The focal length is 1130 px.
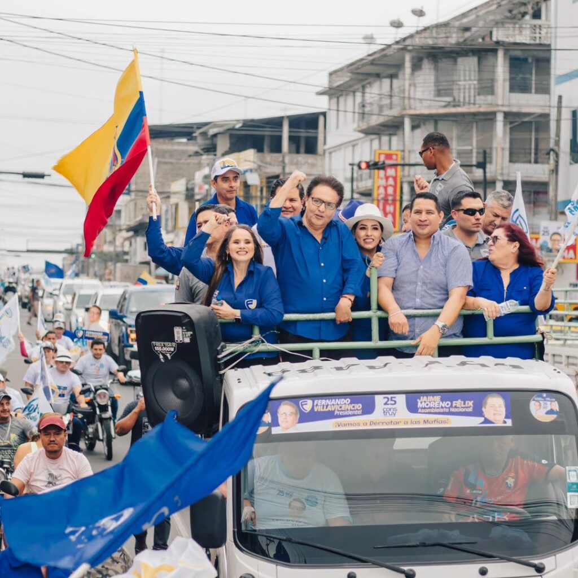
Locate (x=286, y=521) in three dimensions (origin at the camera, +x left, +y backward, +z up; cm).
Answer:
(1, -518, -107)

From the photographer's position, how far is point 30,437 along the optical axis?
468 inches

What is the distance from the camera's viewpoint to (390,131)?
208 feet

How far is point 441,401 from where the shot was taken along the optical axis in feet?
17.5

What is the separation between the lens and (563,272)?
40.8m

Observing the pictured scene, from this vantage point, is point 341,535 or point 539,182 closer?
point 341,535

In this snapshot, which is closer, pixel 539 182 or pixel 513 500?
pixel 513 500

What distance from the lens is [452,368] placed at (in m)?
5.50

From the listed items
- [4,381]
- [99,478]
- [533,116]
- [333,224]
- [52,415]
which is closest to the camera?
[99,478]

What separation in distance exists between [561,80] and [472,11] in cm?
1727

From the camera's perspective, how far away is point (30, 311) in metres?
69.4

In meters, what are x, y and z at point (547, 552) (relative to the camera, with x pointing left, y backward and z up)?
(-1.16, -5.09, -1.19)

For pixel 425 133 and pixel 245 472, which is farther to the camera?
pixel 425 133

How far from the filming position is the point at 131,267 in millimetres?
76750

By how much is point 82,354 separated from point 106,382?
201 inches

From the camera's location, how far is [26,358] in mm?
20625

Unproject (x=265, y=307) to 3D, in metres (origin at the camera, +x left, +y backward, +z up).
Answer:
(0.13, -6.48, -0.11)

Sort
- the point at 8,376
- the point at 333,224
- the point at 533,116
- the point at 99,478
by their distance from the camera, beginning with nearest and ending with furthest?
the point at 99,478, the point at 333,224, the point at 8,376, the point at 533,116

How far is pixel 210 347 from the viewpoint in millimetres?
6008

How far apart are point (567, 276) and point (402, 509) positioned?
38390 millimetres

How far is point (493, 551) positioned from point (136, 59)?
503 cm

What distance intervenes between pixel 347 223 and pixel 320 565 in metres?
2.79

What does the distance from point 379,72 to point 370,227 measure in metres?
58.0
